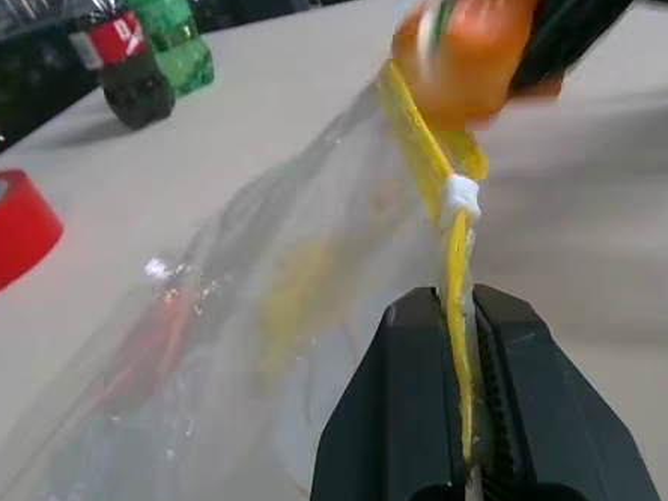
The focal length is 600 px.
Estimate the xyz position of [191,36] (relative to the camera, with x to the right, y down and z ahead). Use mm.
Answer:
(-136, -206, 590)

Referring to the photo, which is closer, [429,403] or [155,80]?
[429,403]

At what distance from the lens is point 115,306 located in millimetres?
323

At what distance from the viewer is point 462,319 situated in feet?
0.266

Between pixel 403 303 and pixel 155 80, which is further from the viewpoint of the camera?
pixel 155 80

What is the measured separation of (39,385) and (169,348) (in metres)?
0.066

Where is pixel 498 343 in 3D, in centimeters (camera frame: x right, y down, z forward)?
(2.1, 1.2, 7.3)

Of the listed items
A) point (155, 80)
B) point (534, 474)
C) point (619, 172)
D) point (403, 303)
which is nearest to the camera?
point (534, 474)

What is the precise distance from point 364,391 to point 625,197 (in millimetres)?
211

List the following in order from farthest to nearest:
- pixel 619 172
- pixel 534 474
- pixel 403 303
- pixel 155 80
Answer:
pixel 155 80
pixel 619 172
pixel 403 303
pixel 534 474

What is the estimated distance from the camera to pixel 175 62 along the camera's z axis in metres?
0.591

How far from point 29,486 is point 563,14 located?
0.254 m

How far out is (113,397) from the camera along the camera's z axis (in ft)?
0.855

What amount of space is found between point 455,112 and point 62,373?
222 mm

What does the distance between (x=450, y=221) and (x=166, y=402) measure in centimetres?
18.9

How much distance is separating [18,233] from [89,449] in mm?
217

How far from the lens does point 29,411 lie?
274mm

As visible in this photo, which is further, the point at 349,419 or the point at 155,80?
the point at 155,80

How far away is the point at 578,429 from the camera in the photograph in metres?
0.062

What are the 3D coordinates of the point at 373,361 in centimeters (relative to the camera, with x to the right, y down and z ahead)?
(0.5, 1.4, 7.6)

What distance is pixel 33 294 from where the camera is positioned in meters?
0.375

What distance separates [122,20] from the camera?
0.519 metres

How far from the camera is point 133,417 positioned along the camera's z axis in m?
0.247
